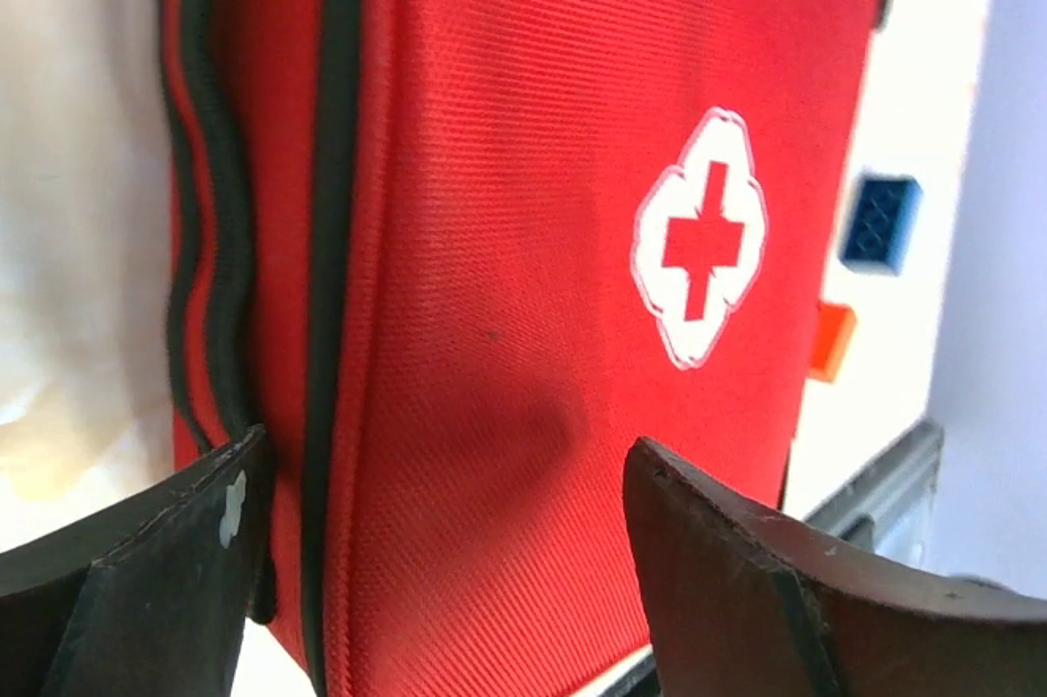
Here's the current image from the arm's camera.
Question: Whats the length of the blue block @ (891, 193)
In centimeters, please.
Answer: Approximately 7 centimeters.

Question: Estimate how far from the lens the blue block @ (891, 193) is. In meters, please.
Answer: Roughly 0.48 meters from the viewpoint.

